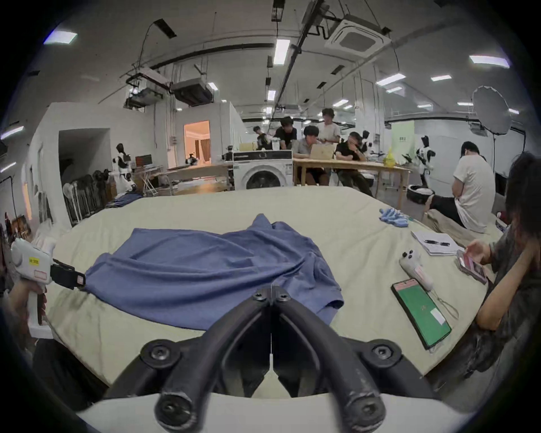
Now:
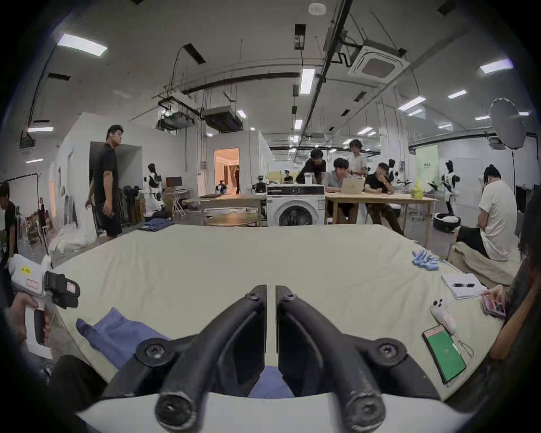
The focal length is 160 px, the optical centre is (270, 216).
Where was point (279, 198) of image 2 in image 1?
[245, 164]
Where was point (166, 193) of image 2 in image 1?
[136, 172]
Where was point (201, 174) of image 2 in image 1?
[171, 149]
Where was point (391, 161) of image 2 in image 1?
[365, 132]
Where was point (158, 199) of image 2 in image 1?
[128, 179]
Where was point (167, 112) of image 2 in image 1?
[135, 90]
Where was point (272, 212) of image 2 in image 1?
[239, 177]
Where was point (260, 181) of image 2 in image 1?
[230, 151]
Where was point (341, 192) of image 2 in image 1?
[310, 158]
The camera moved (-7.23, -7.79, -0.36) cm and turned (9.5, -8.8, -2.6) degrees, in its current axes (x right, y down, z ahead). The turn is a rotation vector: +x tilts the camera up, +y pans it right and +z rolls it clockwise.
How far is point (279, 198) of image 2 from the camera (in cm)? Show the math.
Same point in image 1: (245, 164)
Lens distortion: small
Corrected for the turn = (245, 164) rotated by (-9.5, 8.8, 2.6) degrees = (272, 192)
Parallax in x = 272 - 279 = -7 px, too small to triangulate
Depth ≈ 156.5 cm
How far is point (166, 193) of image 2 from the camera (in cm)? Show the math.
Same point in image 1: (136, 172)
Lens distortion: too large to triangulate
Depth ≈ 425.8 cm
